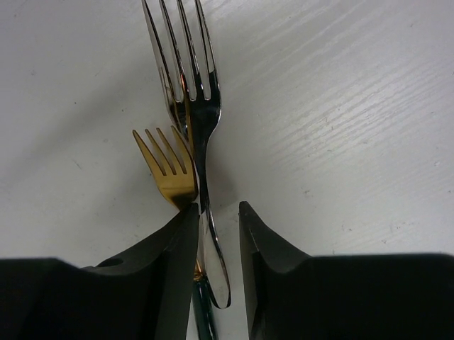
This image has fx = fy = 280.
In the photo, does the utensil at pixel (x=175, y=178) appear to the left of the hand? Return a boolean.
True
From the jaws, how far left or right is the silver fork at pixel (x=196, y=116) in millimetres?
10 mm to the left.
How far in the gripper's pointing direction does the utensil at pixel (x=175, y=178) lie beyond the fingertips in millimetres?
13 mm.
